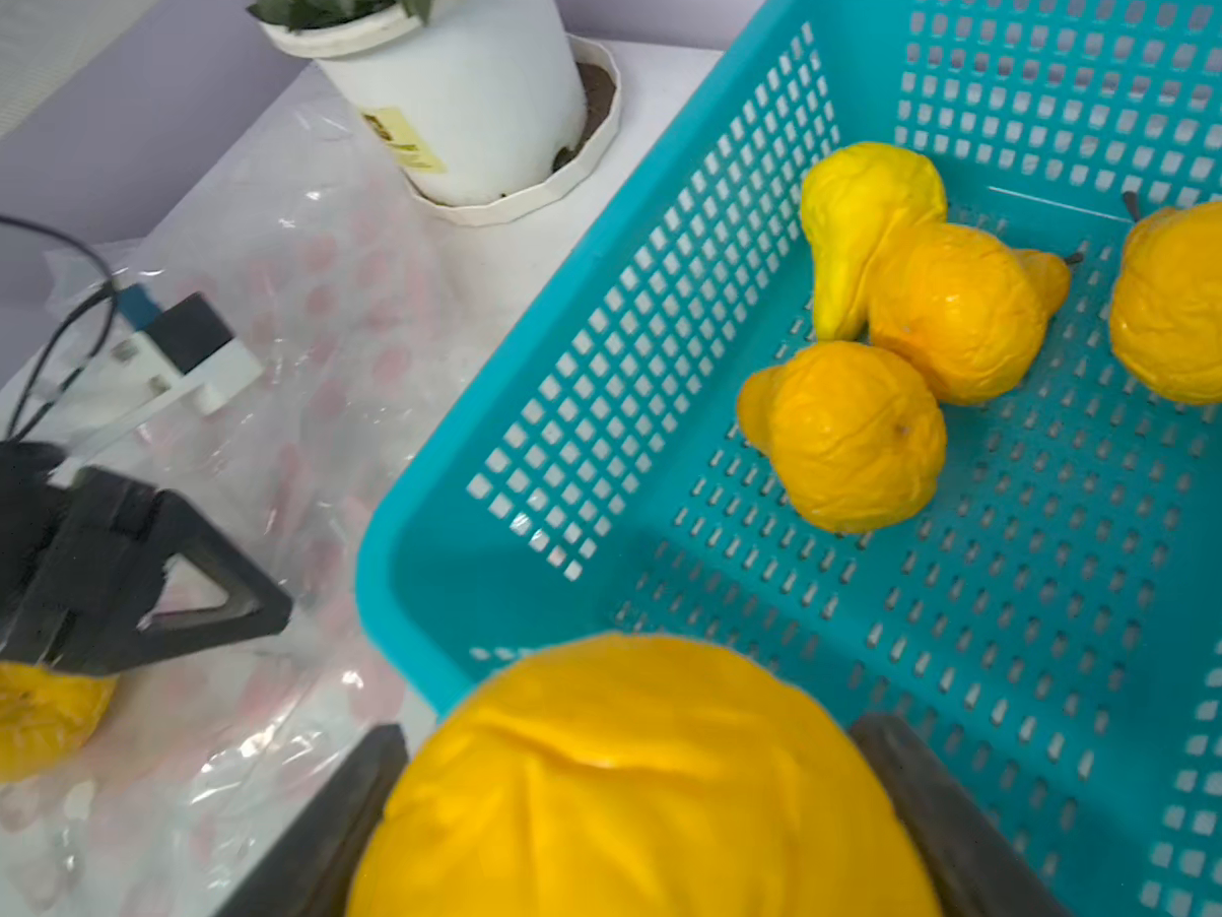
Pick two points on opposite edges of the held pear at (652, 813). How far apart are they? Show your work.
Real size ~ 5.3 cm
Edge pixels: (385, 813), (895, 813)
Size in pixels = 895 - 385 = 510 px
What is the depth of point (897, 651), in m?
0.261
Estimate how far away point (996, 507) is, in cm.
27.4
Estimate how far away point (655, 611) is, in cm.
29.0
